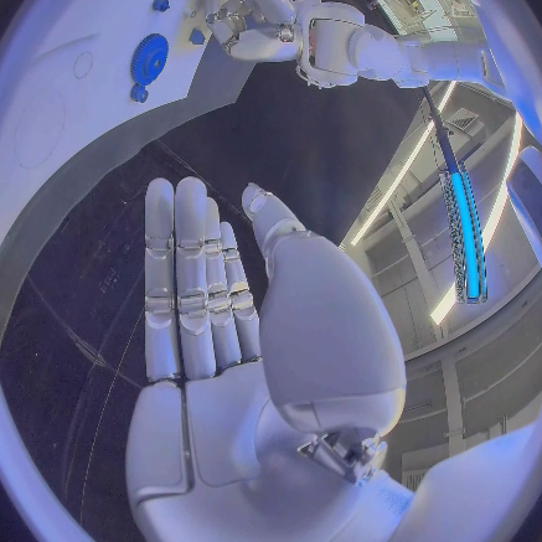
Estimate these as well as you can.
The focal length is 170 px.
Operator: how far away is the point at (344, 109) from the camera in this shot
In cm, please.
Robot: 85.4 centimetres
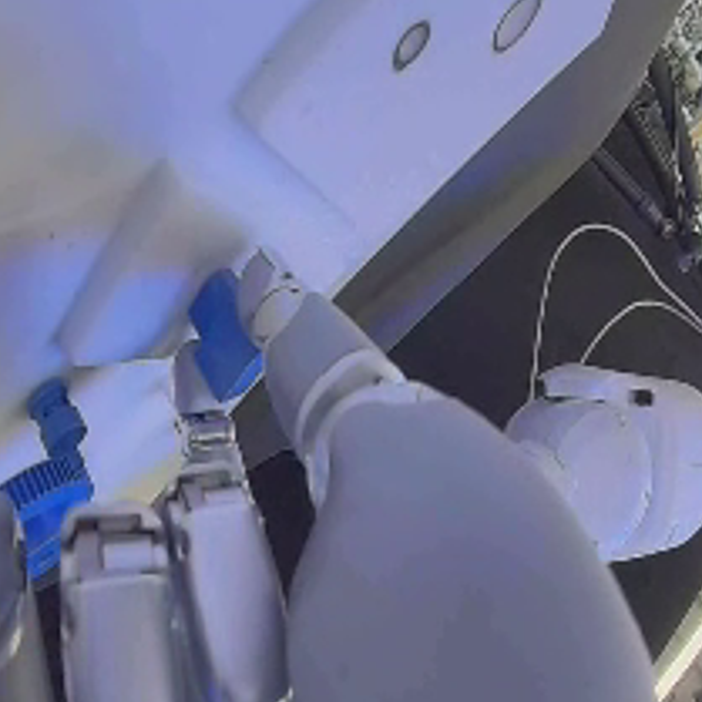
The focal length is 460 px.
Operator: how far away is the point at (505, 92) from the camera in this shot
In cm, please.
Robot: 18.3 centimetres
